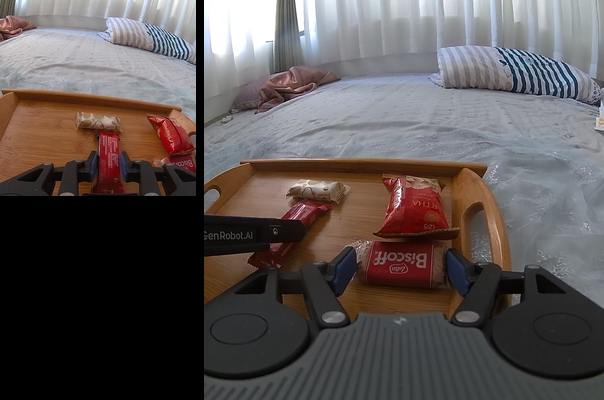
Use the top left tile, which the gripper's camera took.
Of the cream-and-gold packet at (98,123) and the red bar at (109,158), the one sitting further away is the cream-and-gold packet.
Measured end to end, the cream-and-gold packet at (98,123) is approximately 2.5 in.
